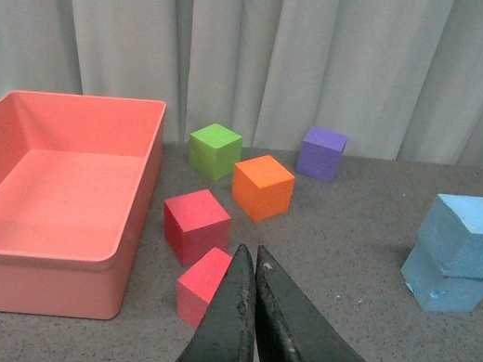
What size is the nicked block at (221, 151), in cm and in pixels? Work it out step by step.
Physical size ≈ 8.2 cm
Edge pixels: (190, 150), (241, 153)
Apparent size = √((241 − 190)² + (153 − 150)²) = 51 px
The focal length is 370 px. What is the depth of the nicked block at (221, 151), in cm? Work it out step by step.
Depth = focal length × physical size / apparent size = 370 × 8.2 / 51 = 59.5 cm
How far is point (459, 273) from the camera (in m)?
0.360
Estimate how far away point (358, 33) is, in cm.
56.1
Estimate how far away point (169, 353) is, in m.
0.347
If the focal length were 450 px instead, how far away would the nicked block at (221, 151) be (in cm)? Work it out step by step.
Depth = focal length × physical size / apparent size = 450 × 8.2 / 51 = 72.4 cm
